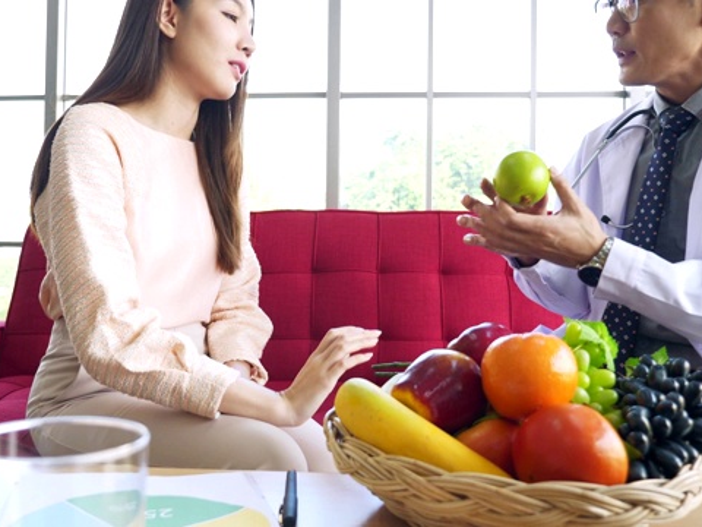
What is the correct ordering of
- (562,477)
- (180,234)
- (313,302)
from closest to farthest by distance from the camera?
(562,477) → (180,234) → (313,302)

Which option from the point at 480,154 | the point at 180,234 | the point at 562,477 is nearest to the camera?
the point at 562,477

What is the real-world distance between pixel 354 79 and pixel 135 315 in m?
2.76

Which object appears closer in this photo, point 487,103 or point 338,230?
point 338,230

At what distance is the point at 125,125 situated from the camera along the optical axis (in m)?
1.30

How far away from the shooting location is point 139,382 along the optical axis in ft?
3.54

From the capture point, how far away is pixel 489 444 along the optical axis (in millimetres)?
633

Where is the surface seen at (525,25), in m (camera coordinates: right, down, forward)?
(0.91, -1.25, 3.58)

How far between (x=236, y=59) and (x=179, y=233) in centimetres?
41

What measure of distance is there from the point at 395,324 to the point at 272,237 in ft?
1.65

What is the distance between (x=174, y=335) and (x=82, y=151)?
0.38 metres

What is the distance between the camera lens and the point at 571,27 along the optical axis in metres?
3.55

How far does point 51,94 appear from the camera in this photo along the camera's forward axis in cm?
366

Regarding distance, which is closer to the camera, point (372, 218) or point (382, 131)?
point (372, 218)

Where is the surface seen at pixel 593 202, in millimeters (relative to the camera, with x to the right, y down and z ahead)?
(586, -148, 1669)

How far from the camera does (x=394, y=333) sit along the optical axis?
2164mm

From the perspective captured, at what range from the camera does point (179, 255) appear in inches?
53.6

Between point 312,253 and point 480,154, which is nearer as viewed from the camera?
point 312,253

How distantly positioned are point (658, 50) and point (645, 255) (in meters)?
0.47

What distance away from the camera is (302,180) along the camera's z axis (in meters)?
3.61

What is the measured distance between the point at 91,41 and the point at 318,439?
3.31 metres

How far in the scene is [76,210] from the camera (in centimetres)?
113

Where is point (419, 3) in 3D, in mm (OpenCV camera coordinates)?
(359, -1382, 3597)
